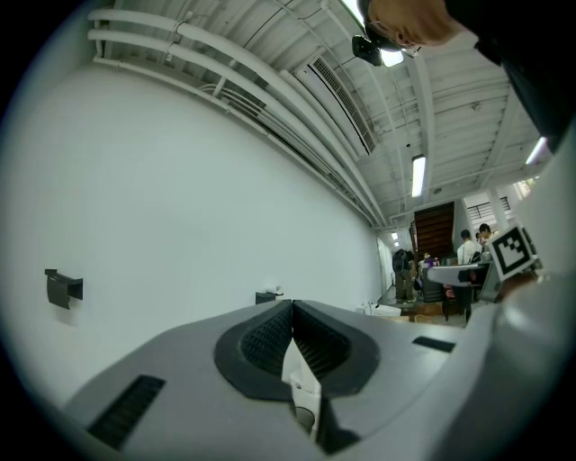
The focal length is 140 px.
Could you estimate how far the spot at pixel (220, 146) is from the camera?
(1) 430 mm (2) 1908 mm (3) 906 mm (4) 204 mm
3
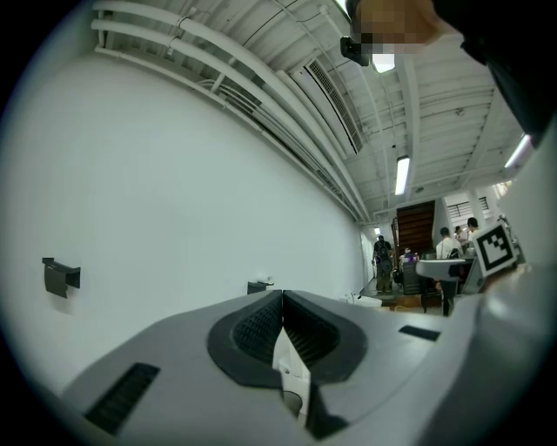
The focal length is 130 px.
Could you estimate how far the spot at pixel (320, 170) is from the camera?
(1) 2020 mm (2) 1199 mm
1
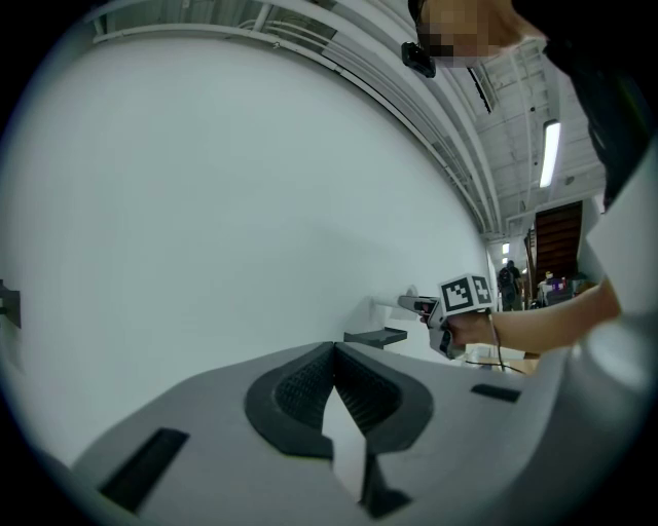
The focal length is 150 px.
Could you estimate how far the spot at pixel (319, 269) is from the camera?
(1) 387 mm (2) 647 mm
1
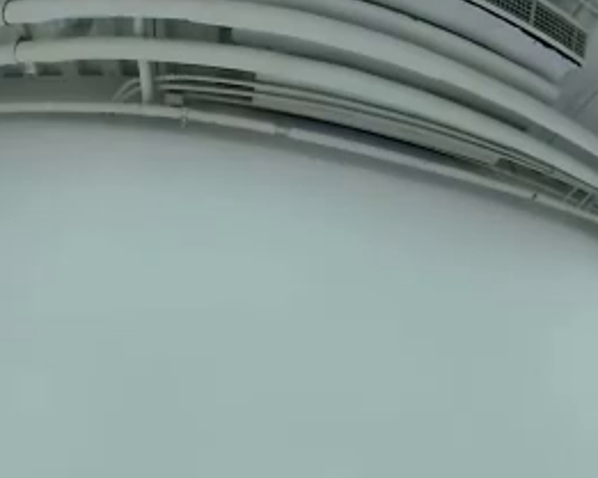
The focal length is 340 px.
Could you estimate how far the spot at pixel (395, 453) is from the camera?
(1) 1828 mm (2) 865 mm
2
